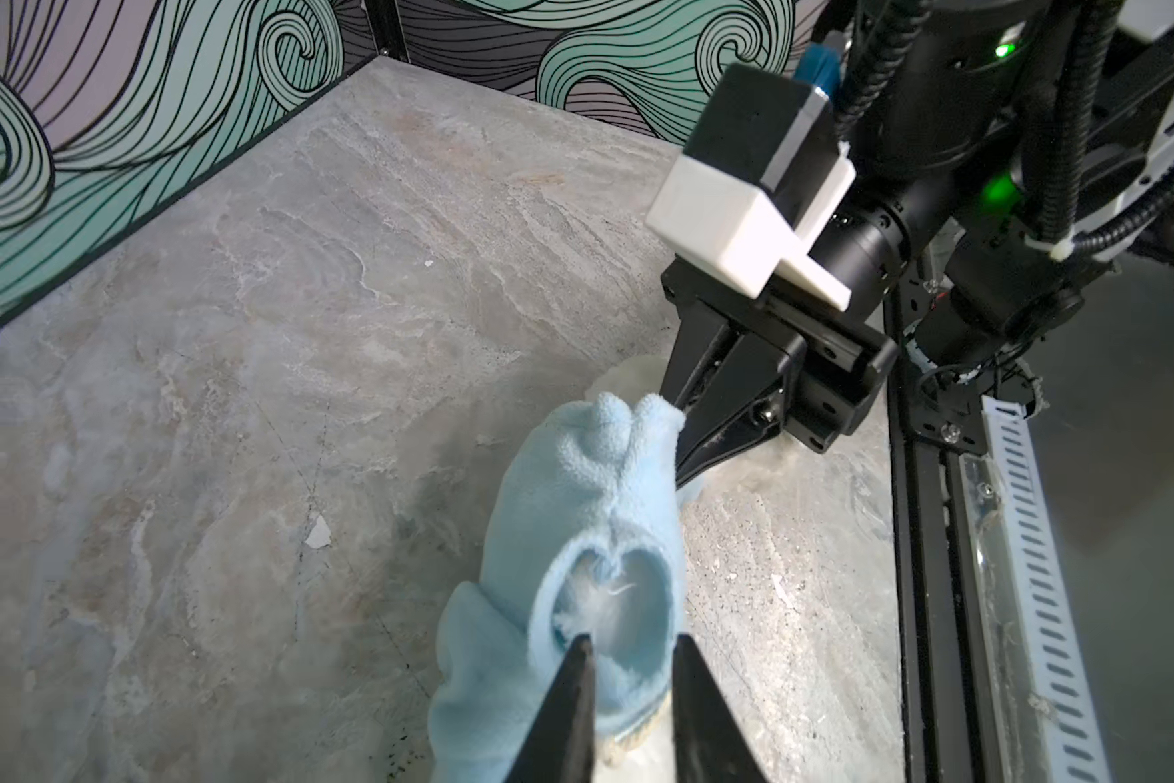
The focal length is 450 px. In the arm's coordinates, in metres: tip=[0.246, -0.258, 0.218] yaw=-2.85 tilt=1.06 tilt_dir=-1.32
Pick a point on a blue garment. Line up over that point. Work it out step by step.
Blue garment: pixel (580, 478)
Going straight down, the gripper lands at: (600, 696)
Offset right in the image: about -0.013 m
Offset up in the image: about 0.056 m
Image right, in the arm's axes = (cos(yaw), sin(yaw)) = (cos(-2.85), sin(-2.85)) = (-0.958, -0.287)
Image up, in the arm's axes = (-sin(yaw), cos(yaw)) = (0.287, -0.958)
Move = offset right * image right + offset up * image up = -0.013 * (-0.958, -0.287) + 0.056 * (0.287, -0.958) = (0.029, -0.050) m
Goal = tip + move = (0.246, -0.258) + (0.029, -0.050) = (0.275, -0.308) m
Length of the move = sqrt(0.029^2 + (-0.050)^2) = 0.058 m
Lined up before moving (within 0.02 m)? 0.058 >= 0.02, so no
